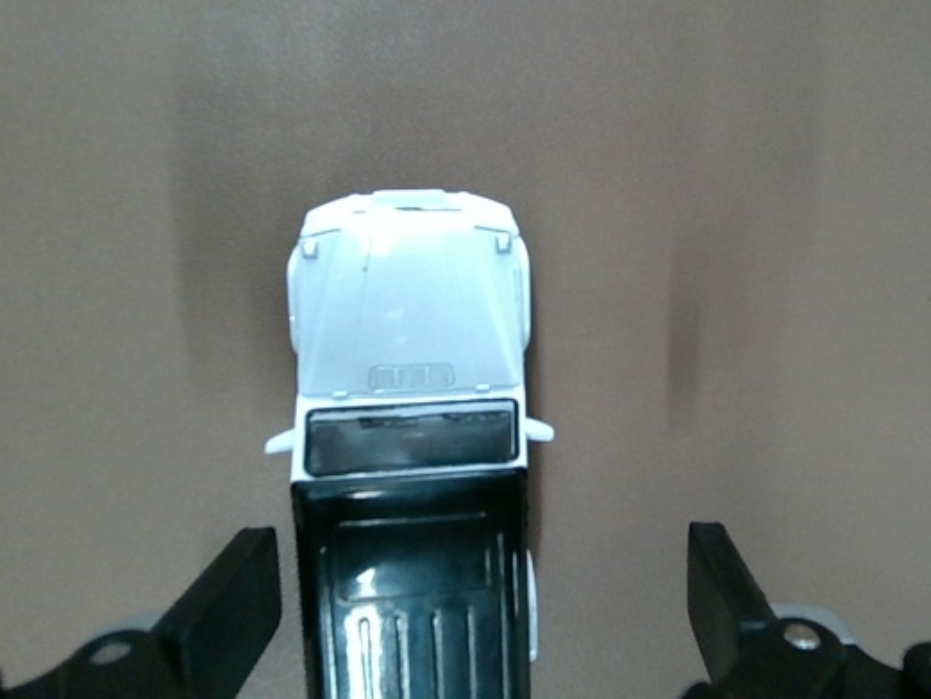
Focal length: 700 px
* **delta to the white jeep toy at pixel (x=410, y=429) (gripper frame):** Left 0.01 m; up 0.04 m; back 0.03 m
